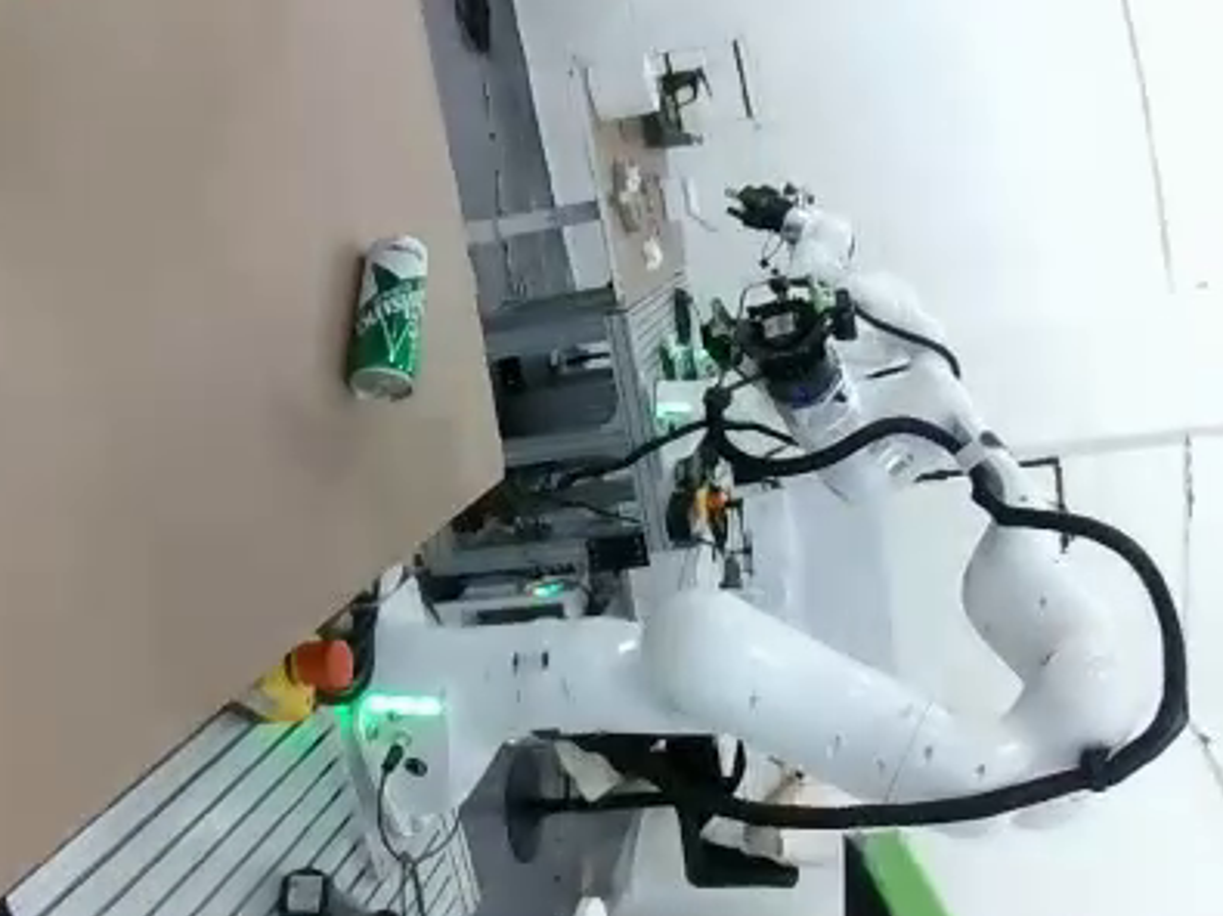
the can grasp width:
5.6 cm
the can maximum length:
12.0 cm
